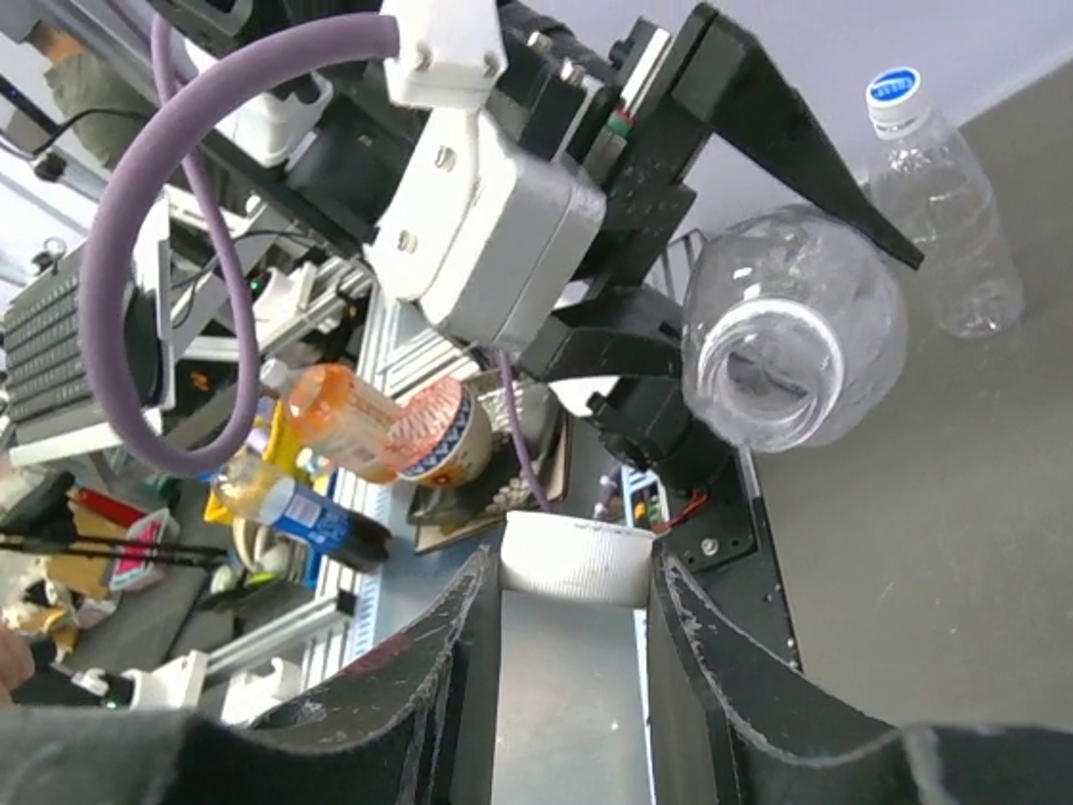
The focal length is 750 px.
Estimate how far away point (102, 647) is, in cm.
321.8
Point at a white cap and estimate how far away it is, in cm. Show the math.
Position in the image: (897, 104)
Opposite edges: (886, 71), (905, 127)
Size in pixels = √((905 - 886)² + (127 - 71)²) = 59 px
True size ≈ 3.4 cm
Distance from the camera = focal length × true size / size in pixels = 750 × 3.4 / 59 = 43.2 cm
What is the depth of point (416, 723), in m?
0.071
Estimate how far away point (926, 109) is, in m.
0.426
